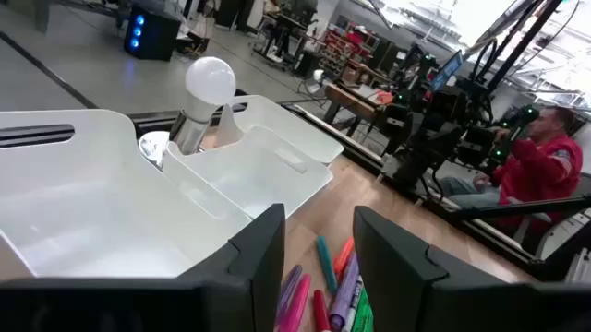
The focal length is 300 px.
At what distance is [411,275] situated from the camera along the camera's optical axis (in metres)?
0.066

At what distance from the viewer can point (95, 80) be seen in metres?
2.245

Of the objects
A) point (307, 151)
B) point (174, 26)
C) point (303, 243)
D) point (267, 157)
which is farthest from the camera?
point (174, 26)

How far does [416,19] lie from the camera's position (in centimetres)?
397.8

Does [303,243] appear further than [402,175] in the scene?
No

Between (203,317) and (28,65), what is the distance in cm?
278.9

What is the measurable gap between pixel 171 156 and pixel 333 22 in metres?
4.336

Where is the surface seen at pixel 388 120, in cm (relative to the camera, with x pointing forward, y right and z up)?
(58.6, 17.7, 9.5)

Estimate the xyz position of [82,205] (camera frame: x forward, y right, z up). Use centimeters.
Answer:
(28.2, -20.5, -3.5)

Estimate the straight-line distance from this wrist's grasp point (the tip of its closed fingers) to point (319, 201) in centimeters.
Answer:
39.7

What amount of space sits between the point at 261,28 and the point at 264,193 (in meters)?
4.268

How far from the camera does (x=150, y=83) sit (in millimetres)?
2663

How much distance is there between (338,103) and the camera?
63.28 inches

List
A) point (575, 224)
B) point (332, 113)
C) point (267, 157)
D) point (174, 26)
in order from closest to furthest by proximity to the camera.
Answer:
point (267, 157) → point (575, 224) → point (332, 113) → point (174, 26)

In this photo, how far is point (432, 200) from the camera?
0.710 metres

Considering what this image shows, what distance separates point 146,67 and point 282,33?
1.898 metres

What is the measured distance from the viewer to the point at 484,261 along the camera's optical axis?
23.83 inches

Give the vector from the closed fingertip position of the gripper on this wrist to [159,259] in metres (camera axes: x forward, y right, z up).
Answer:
(0.162, -0.137, -0.064)

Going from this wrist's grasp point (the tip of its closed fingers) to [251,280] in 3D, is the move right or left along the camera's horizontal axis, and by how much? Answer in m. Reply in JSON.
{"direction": "left", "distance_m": 0.019}

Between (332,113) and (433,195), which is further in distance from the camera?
(332,113)

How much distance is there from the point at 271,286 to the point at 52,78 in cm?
263.6

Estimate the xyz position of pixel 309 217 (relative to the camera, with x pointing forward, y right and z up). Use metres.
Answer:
(0.452, 0.018, -0.073)

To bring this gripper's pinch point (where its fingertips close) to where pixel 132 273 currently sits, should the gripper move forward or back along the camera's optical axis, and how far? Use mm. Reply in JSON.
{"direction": "forward", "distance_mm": 139}

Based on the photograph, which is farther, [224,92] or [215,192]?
[224,92]

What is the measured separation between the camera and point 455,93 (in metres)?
0.528

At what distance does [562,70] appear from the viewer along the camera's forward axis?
10.984ft

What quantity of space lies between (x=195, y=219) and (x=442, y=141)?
0.455m
